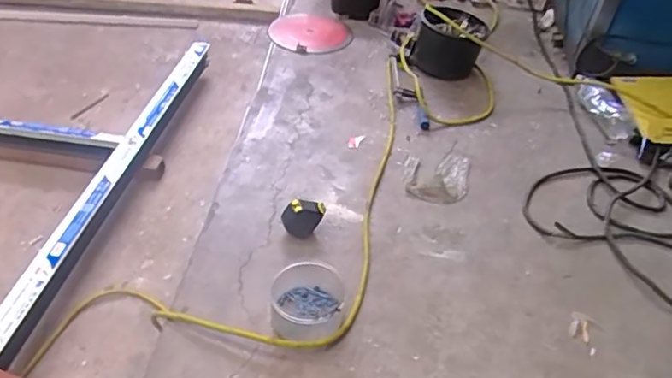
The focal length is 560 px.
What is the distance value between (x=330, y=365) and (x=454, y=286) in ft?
0.818

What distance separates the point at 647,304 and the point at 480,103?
0.612 metres

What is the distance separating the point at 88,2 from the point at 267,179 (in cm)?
175.8

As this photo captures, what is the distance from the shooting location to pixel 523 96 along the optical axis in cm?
132.6

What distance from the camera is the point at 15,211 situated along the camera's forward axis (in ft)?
4.692

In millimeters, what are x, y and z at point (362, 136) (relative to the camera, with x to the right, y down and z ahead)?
(58, -114, 1206)

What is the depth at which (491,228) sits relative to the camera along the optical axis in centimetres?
100.3

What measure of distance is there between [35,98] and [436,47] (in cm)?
128.8

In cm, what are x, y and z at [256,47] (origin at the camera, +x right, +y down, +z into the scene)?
(-31.3, -56.0, 220.8)

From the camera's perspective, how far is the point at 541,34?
63.92 inches

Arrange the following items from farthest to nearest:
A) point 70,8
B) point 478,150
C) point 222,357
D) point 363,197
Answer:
point 70,8
point 478,150
point 363,197
point 222,357

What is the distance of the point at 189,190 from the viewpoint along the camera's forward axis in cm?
146.6

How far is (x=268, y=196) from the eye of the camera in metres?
1.058

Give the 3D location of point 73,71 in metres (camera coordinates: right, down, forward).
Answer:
(-0.933, -0.419, 1.988)

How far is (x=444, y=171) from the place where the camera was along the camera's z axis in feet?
3.684

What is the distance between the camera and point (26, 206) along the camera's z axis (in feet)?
4.659

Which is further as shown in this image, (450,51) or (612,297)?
(450,51)

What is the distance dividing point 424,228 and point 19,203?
3.530ft

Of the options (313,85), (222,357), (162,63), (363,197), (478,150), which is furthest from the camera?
(162,63)

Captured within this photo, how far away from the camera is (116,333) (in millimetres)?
1174

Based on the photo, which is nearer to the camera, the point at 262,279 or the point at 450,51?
the point at 262,279

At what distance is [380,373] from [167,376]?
0.299 m

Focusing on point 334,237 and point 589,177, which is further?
point 589,177
